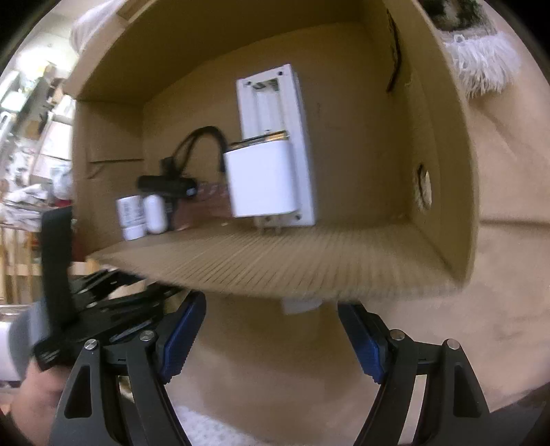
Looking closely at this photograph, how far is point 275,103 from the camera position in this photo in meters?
0.129

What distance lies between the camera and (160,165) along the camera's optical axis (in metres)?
0.210

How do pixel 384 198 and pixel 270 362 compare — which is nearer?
pixel 384 198

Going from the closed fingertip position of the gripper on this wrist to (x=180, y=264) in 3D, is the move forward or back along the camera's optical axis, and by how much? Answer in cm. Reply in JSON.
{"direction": "back", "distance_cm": 2.0}

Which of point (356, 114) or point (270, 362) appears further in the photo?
point (270, 362)

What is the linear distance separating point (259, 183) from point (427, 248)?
95 mm

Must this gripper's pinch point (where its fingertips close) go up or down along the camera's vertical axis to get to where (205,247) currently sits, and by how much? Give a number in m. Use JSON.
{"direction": "up", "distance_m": 0.030}

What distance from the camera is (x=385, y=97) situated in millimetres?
110

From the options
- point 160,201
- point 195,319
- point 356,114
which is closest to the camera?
point 195,319

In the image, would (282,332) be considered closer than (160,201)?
Yes

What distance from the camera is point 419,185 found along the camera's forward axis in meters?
0.092

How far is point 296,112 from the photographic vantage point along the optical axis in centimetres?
12.2

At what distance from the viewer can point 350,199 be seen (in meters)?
0.139

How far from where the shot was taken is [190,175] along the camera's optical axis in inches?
7.64

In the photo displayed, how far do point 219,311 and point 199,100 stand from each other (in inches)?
8.12

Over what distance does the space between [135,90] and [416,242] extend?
0.294 metres

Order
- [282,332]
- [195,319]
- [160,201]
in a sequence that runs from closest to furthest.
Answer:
[195,319] < [282,332] < [160,201]

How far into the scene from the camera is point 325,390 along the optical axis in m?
0.132

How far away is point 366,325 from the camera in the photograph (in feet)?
0.260

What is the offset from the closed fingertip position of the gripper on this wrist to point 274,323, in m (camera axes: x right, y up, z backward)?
(0.000, -0.030, -0.027)

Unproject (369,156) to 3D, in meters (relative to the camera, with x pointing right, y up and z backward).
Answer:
(0.066, 0.056, -0.127)

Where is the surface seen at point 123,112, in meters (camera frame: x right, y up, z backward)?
(-0.186, 0.156, -0.178)

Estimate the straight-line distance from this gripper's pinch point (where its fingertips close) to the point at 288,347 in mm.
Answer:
54

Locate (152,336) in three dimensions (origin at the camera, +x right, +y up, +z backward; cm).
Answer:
(-5.0, -4.0, -7.0)

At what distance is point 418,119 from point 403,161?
46mm

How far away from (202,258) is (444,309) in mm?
163

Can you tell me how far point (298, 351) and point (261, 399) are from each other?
0.071 metres
